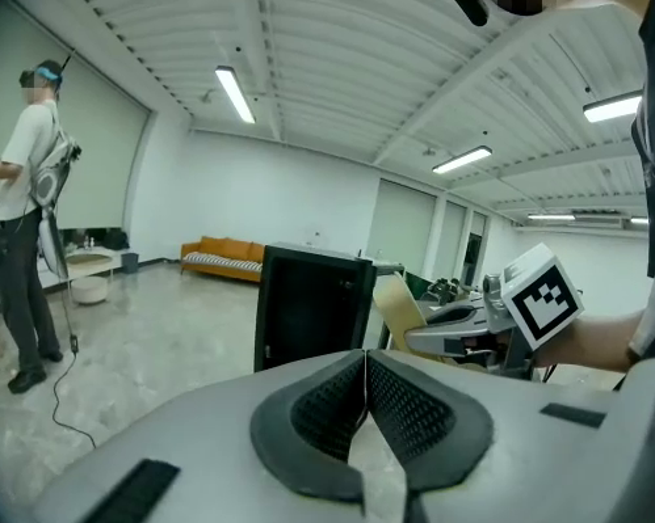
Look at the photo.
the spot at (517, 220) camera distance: 3820 millimeters
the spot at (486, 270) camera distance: 4208 millimeters
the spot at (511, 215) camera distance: 3839 millimeters
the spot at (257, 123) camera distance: 3220 millimeters
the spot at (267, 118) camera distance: 2994 millimeters
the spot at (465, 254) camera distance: 4260 millimeters
